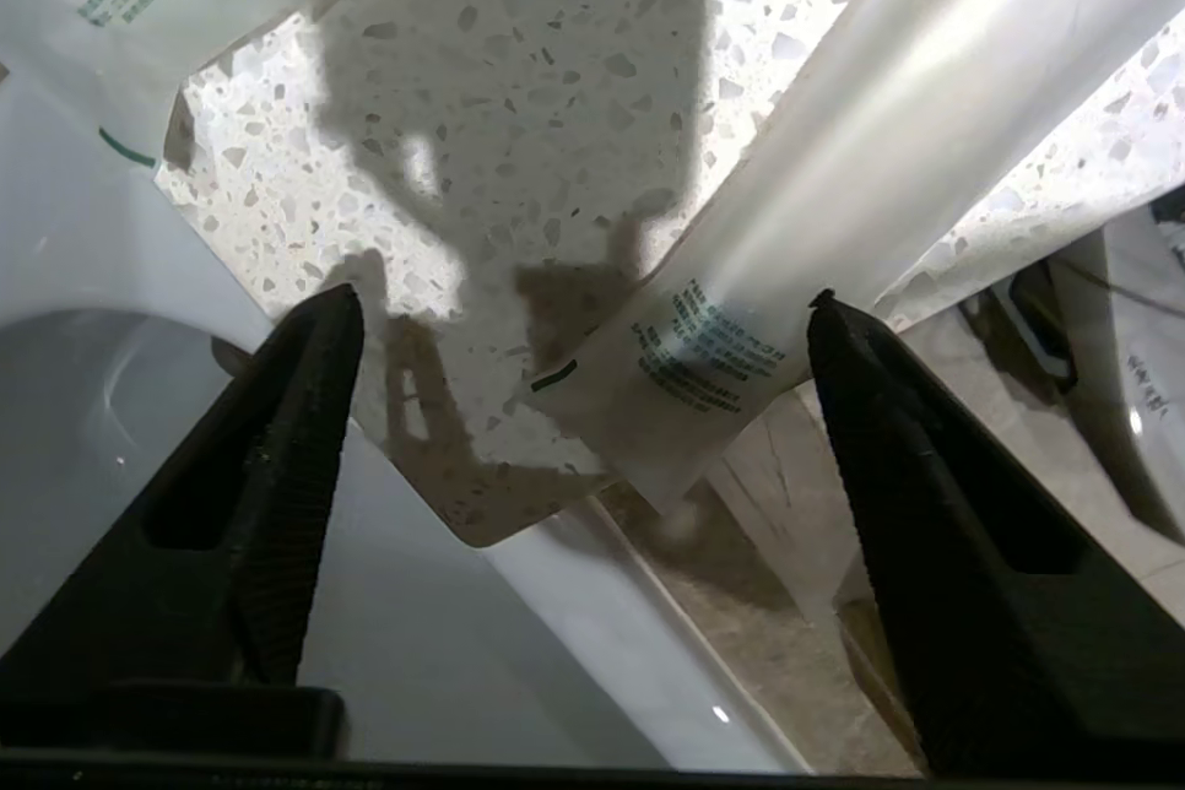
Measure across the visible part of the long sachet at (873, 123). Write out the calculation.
Actual span ≈ 3.5 cm
Endpoints: (810, 58), (964, 217)
Span in the image = √((964 - 810)² + (217 - 58)²) = 221 px
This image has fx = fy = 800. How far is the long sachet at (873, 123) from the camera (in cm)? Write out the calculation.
Depth = focal length · actual span / span in the image = 800 · 3.5 / 221 = 12.7 cm
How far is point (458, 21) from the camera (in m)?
0.131
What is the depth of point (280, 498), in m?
0.083
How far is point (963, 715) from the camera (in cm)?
7.7
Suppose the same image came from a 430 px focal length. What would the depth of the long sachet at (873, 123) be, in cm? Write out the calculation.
Depth = focal length · actual span / span in the image = 430 · 3.5 / 221 = 6.8 cm
